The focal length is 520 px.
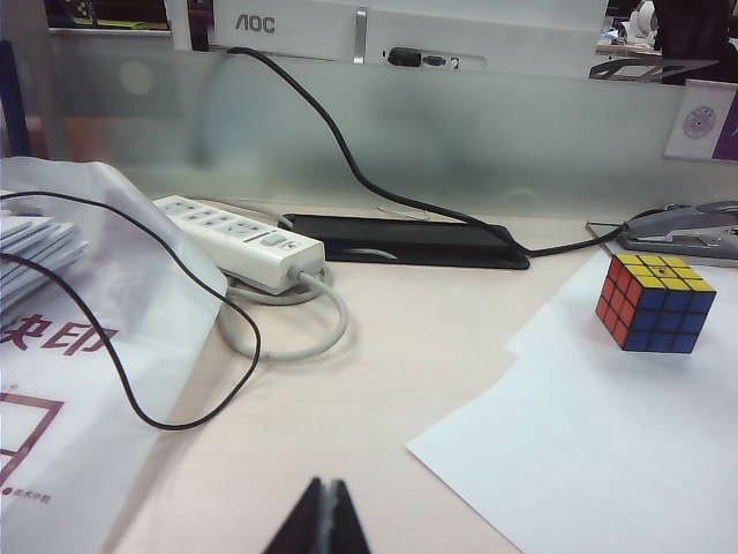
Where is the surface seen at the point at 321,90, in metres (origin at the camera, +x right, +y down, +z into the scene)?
(-0.063, -0.205, 0.574)

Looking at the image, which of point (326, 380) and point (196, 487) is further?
point (326, 380)

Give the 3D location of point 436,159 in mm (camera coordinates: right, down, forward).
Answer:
(69, -142, 627)

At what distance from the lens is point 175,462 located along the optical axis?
0.29m

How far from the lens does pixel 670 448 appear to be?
325mm

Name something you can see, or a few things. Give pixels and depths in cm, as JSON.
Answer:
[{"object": "white power strip", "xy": [236, 237], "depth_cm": 44.5}]

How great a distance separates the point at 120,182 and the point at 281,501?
302 mm

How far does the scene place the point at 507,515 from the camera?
27.4cm

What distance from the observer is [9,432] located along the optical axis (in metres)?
0.26

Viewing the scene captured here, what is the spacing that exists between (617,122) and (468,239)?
0.23 m

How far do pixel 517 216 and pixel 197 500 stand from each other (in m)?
0.51

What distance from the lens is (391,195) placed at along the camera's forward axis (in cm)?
52.5

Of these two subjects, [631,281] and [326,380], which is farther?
[631,281]

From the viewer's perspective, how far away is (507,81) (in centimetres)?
58.2

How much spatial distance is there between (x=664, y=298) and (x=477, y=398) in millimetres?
164

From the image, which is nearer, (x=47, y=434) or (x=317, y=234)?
(x=47, y=434)

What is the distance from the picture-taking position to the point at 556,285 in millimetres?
500

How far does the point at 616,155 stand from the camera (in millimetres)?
624
